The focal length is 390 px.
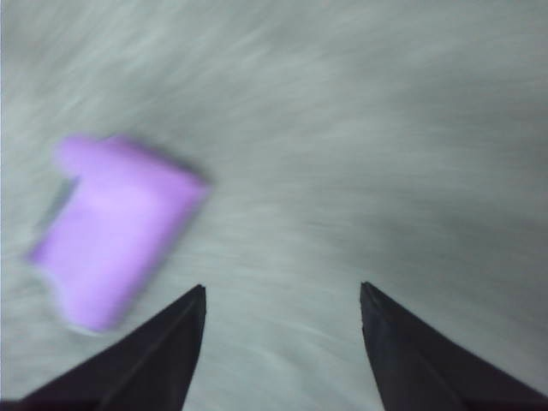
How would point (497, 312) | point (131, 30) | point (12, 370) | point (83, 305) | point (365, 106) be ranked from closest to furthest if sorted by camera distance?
point (497, 312)
point (365, 106)
point (83, 305)
point (12, 370)
point (131, 30)

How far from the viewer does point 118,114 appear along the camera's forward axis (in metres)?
0.354

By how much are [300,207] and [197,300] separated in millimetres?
163

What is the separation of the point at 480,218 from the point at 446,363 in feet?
0.569

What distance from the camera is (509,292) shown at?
21.3cm

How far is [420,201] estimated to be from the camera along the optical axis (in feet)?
0.794

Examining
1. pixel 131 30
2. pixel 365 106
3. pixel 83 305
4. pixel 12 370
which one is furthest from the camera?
pixel 131 30

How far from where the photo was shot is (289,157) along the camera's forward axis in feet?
0.922

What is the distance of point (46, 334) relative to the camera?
315mm

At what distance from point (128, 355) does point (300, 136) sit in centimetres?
22.3

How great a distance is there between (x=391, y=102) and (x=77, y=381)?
0.812 ft

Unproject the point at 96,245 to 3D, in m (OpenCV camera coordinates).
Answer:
(-0.147, 0.032, 0.309)

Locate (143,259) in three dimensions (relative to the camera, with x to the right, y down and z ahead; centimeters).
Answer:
(-10.3, 4.1, 29.0)

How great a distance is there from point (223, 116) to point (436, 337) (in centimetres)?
25.9

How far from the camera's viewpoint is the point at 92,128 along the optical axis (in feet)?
1.183

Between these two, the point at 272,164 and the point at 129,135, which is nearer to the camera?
the point at 272,164

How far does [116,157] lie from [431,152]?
237 millimetres

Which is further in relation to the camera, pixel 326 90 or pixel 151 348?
pixel 326 90

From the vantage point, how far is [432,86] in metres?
0.259

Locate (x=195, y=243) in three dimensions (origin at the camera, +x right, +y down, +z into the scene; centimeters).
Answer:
(-6.4, 2.9, 28.8)

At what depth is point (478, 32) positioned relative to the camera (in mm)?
258

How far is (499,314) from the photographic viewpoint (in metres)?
0.212
